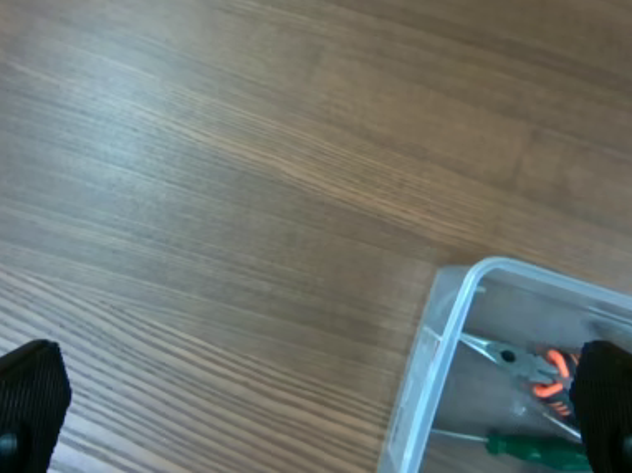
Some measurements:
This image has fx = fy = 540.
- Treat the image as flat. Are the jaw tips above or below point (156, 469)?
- Above.
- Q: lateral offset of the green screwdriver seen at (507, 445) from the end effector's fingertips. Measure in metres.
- 0.123 metres right.
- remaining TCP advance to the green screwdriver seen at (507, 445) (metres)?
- Roughly 0.174 metres.
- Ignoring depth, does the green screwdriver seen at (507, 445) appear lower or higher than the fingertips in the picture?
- Lower.
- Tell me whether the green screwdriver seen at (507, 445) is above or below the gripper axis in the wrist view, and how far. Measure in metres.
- 0.250 metres down.
